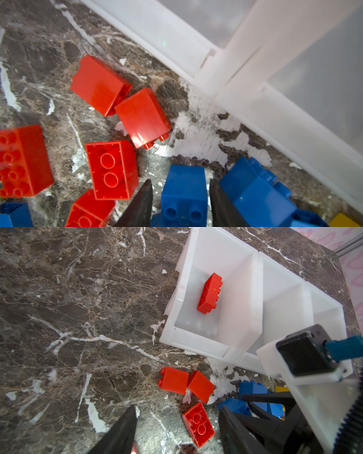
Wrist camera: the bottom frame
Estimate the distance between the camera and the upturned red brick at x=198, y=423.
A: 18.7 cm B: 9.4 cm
A: 18.7 cm

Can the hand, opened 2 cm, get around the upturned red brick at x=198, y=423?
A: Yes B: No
B: No

